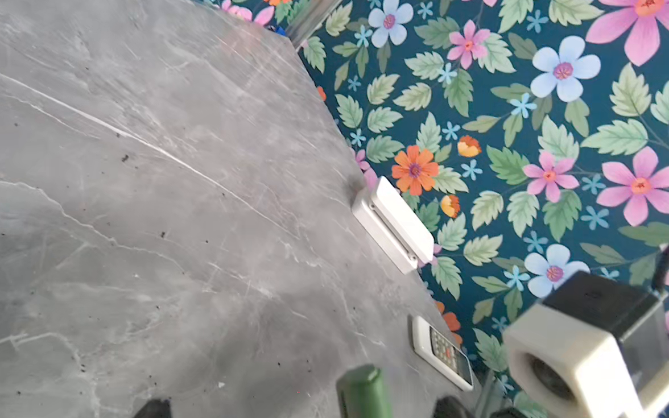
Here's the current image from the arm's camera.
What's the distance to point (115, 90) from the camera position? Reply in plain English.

Close to 37.1 centimetres.

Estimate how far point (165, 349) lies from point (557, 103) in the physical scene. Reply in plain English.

Roughly 63.0 centimetres in a straight line.

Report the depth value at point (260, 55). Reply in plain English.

63.8 centimetres from the camera.

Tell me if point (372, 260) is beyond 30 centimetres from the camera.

yep

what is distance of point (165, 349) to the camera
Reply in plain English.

29.0 centimetres.

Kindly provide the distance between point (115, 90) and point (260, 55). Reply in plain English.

It's about 31.3 centimetres.

